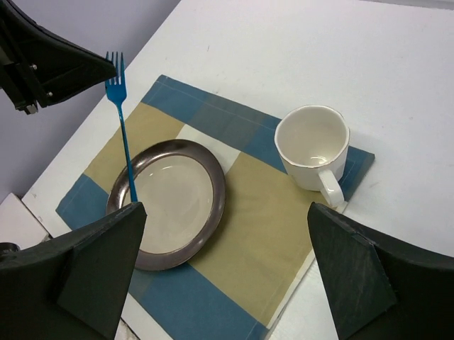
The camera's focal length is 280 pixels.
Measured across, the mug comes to 7 centimetres.
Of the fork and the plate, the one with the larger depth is the plate.
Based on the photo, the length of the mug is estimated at 11 centimetres.
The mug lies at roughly 36 centimetres from the camera.
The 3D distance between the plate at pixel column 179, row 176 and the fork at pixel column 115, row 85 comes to 20 centimetres.
